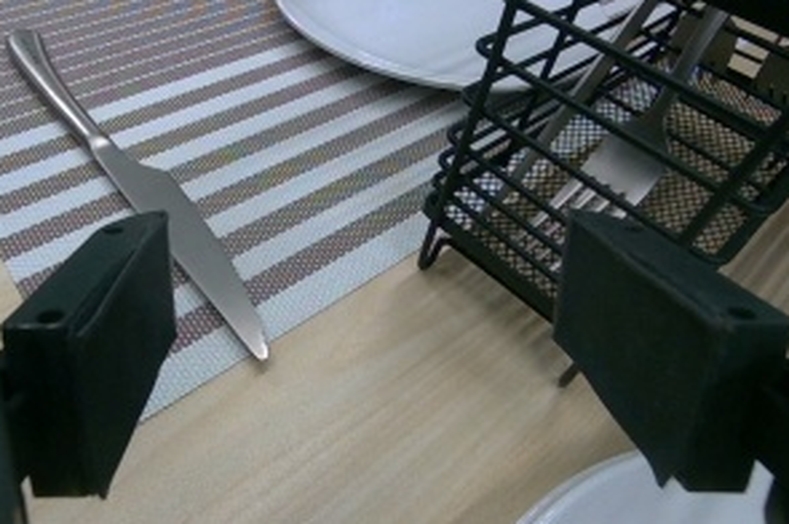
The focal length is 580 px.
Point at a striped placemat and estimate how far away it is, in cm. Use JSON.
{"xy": [298, 140], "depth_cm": 26.9}
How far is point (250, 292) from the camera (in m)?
0.21
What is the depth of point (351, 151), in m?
0.27
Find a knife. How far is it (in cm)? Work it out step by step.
Location: (151, 191)
Opposite edges: (130, 201), (168, 171)
Size in pixels = √((168 - 130)² + (201 - 171)²) = 48 px
Physical size ≈ 2.0 cm
Depth = focal length × physical size / size in pixels = 580 × 2.0 / 48 = 24.2 cm
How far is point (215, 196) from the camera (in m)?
0.24
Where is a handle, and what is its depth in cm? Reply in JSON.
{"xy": [25, 41], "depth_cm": 29.6}
